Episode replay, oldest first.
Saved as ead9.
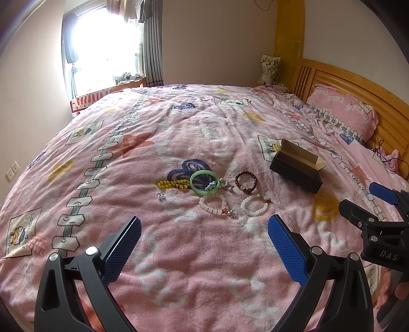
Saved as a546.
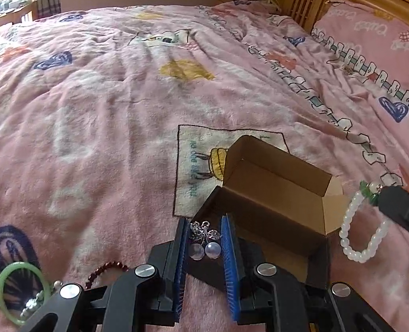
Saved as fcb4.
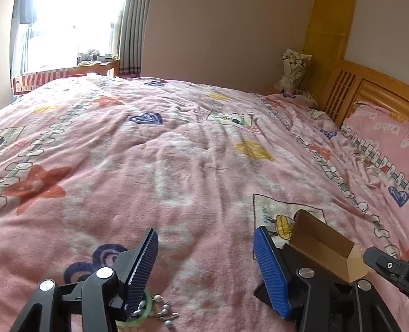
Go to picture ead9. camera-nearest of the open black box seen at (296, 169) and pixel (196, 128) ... the open black box seen at (296, 169)
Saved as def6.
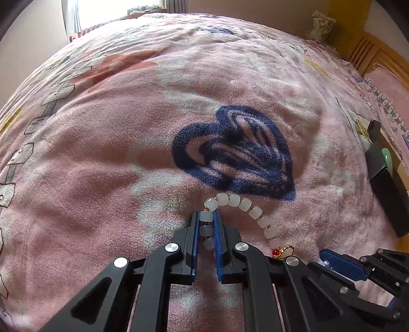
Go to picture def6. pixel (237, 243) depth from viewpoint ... 77 mm
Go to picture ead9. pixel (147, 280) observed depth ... 203 mm
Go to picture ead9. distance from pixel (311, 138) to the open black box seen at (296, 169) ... 391 mm
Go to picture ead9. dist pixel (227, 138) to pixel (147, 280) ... 491 mm
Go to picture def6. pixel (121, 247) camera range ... 94 mm
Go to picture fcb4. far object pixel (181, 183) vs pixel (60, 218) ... pixel (181, 183)
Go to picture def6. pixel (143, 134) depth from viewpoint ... 144 mm
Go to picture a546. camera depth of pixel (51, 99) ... 409 mm
